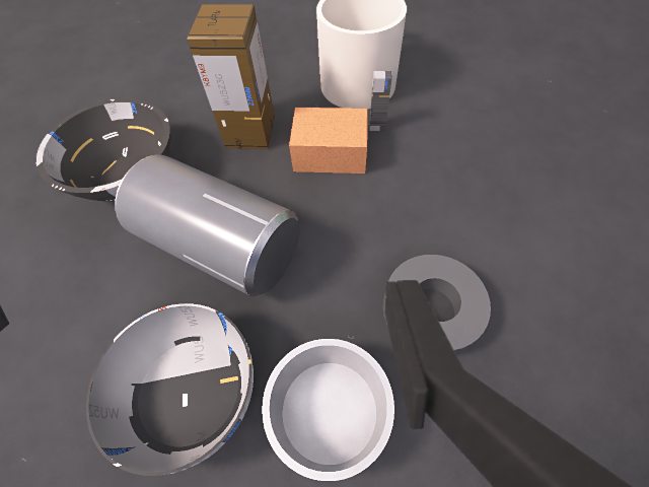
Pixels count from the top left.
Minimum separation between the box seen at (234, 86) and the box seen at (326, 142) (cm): 3
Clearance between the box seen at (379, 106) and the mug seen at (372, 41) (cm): 2
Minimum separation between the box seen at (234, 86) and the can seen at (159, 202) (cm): 6
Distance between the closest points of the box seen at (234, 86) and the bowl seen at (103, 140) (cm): 4
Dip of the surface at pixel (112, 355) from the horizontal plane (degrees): 83
